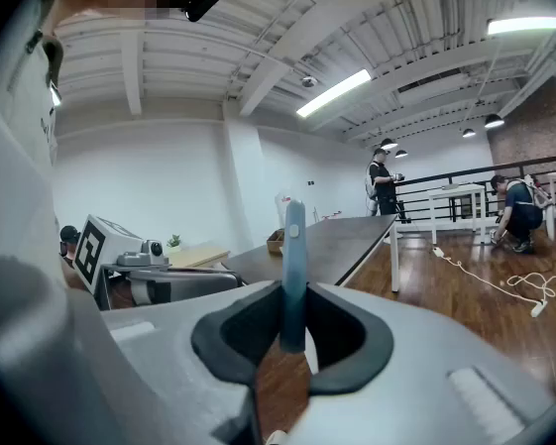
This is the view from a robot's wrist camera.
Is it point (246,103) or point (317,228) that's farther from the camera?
point (246,103)
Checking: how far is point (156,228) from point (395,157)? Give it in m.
6.32
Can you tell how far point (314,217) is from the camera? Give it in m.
3.27
